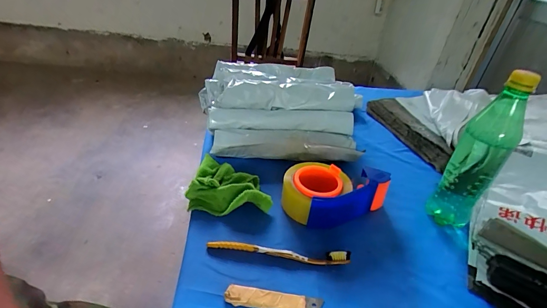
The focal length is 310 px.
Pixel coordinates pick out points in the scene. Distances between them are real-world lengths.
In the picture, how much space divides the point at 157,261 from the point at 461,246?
39.19 inches

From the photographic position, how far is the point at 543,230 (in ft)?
1.514

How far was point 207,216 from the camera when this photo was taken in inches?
17.60

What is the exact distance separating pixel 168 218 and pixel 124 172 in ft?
1.334

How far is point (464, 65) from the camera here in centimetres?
166.4

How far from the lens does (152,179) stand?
148.5 cm

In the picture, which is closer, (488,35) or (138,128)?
(488,35)

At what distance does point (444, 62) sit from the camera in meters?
1.710

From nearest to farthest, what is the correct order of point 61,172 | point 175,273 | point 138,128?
point 175,273
point 61,172
point 138,128

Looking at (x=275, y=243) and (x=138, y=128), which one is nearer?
(x=275, y=243)

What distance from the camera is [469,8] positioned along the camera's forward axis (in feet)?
4.972

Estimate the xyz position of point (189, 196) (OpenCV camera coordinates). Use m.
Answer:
(-0.126, 0.065, 0.464)

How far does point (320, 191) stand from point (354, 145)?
157mm

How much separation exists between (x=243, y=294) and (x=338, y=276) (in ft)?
0.397

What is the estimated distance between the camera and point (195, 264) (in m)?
0.383

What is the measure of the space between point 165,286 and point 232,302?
0.831m

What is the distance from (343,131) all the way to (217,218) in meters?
0.292

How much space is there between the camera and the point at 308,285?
371 mm

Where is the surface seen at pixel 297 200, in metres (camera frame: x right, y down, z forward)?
(0.034, 0.066, 0.441)

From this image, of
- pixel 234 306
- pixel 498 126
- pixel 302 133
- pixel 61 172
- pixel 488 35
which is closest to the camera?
pixel 234 306

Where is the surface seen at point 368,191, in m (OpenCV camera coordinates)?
(0.139, 0.055, 0.452)

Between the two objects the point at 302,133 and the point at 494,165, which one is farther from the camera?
the point at 302,133

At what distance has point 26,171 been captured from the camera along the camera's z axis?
1.366m
